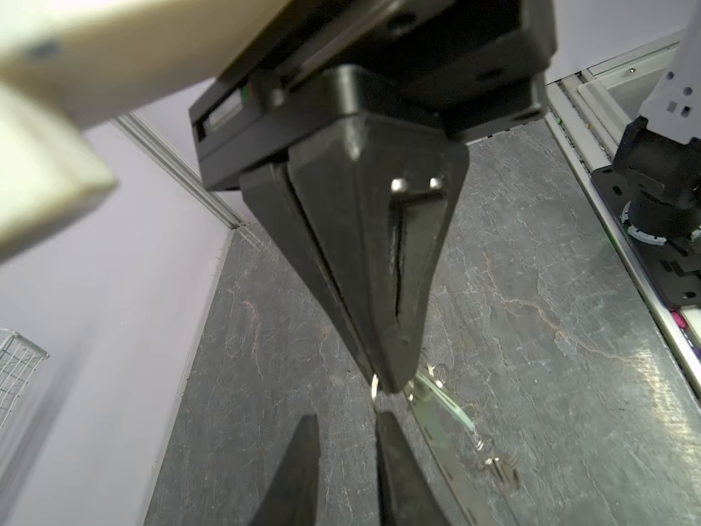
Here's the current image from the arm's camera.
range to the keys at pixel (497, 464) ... 12.2 inches
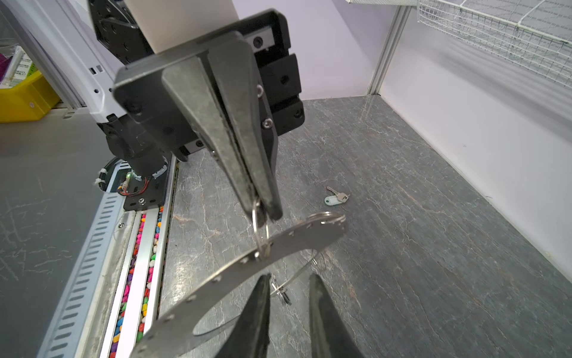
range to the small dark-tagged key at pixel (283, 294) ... 12.6 inches
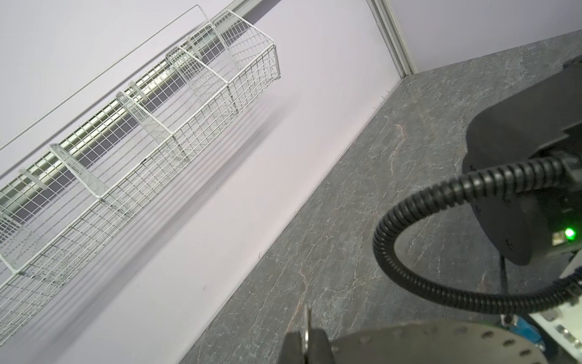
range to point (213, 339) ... 20.9 inches
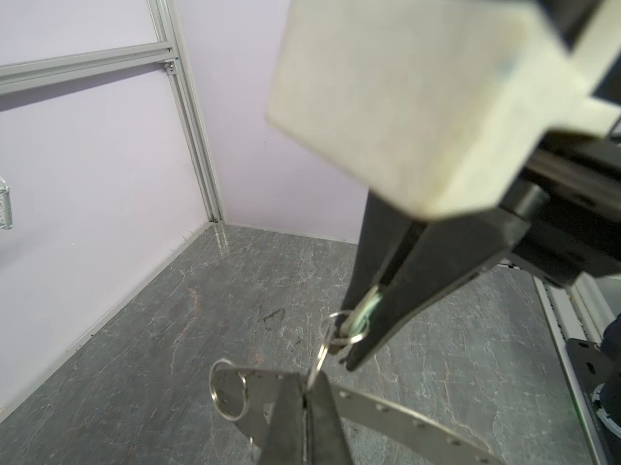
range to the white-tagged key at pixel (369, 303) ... 4.4 inches
